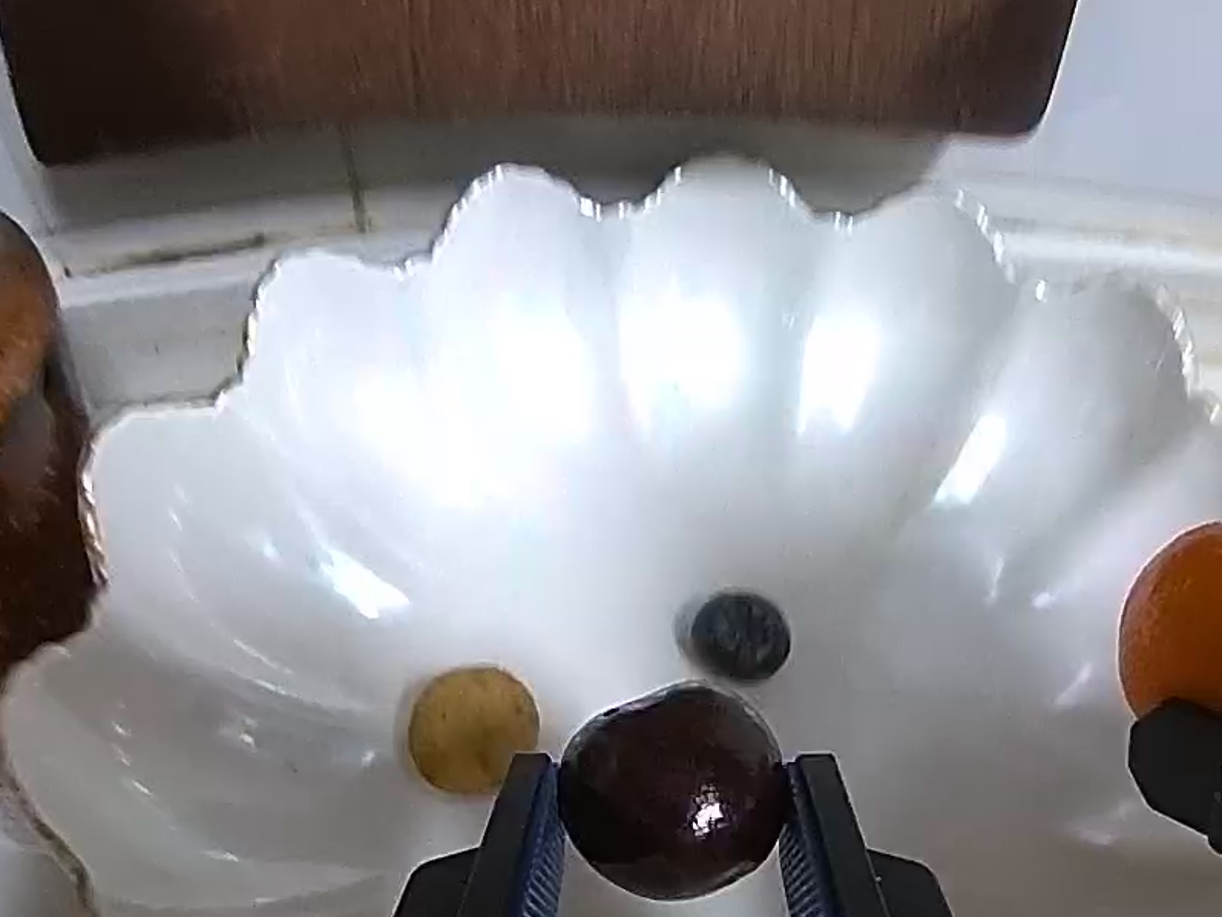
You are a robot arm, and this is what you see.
To place the blueberry at the small tan fruit at (471, 730), the robot would have to move it horizontally to the left in the image.
In this photo, the way the dark red cherry must go, left or right, to reach the small tan fruit at (471, 730) is left.
Horizontal move in the image needed to bring the blueberry to the white scalloped bowl at (529, 420): left.
Against the dark red cherry, in depth from the camera, the small tan fruit at (471, 730) is farther.
In image terms, the vertical direction the blueberry must move to reach the white scalloped bowl at (529, 420) is up.
toward the white scalloped bowl at (529, 420), the camera-relative depth direction for the dark red cherry: farther
